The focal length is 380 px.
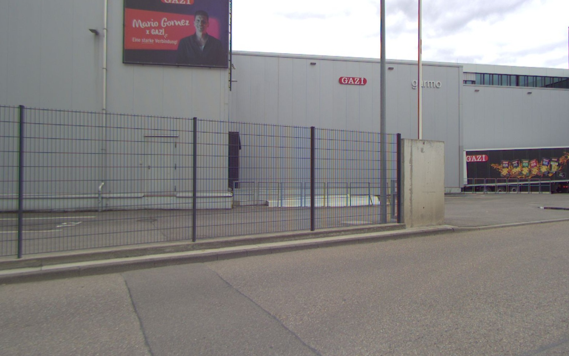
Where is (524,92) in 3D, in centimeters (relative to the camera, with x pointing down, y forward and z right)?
(-793, 3599, 2312)

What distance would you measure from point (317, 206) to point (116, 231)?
27.5 feet

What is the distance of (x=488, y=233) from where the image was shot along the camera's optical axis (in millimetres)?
8519

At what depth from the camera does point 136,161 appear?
1465 cm

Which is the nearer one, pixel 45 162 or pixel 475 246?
pixel 475 246

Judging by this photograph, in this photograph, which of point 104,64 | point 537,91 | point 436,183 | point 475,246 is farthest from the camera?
point 537,91

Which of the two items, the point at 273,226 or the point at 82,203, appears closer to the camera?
the point at 273,226

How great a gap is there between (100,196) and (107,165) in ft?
3.76

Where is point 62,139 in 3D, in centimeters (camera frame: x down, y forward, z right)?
(-136, 1422, -828)

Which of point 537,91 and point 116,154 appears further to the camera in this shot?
point 537,91

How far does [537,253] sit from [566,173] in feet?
107

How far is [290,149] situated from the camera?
27.1 metres

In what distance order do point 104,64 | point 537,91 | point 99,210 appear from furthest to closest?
point 537,91 → point 104,64 → point 99,210

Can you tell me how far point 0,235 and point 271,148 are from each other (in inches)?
771

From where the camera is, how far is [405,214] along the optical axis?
926 centimetres

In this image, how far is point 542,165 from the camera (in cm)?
3188

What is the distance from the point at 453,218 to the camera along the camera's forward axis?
10.7 m

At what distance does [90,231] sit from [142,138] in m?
6.64

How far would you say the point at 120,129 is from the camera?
47.7ft

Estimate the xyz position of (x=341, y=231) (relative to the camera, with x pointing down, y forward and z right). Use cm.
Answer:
(110, 814, 122)

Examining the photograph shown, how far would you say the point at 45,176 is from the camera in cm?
1419

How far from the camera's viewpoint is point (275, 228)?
849 centimetres

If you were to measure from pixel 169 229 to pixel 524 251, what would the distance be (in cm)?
712
